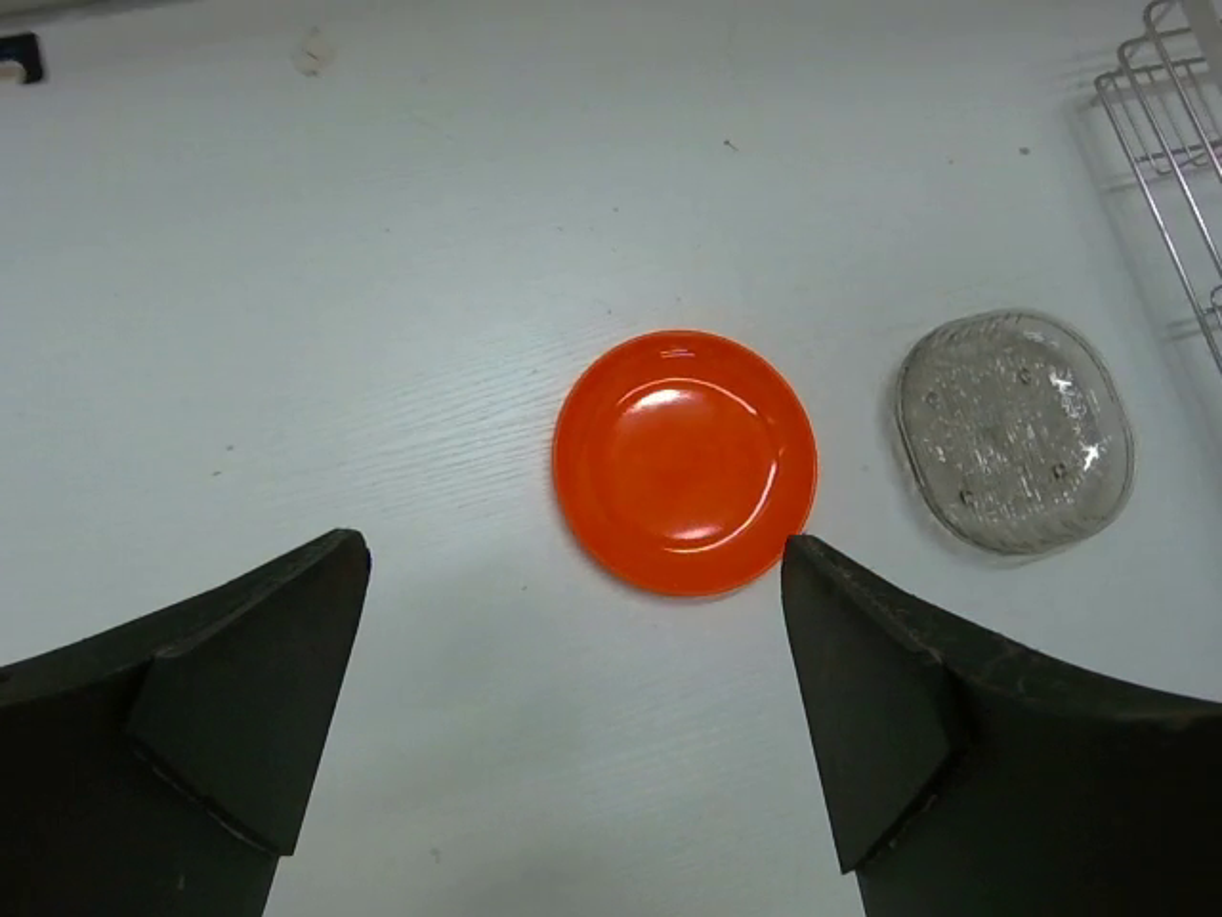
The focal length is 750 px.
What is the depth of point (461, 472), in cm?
42.2
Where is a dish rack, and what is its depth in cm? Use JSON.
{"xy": [1159, 100], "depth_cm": 52.0}
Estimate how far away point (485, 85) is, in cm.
46.8
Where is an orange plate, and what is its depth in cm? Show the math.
Position in the image: (684, 459)
Opposite edges: (552, 463), (816, 463)
Size in pixels = 816 − 552 = 264 px
Actual size ≈ 15.2 cm
Depth = focal length × actual size ÷ size in pixels = 750 × 15.2 ÷ 264 = 43.2 cm
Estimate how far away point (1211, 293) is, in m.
0.49
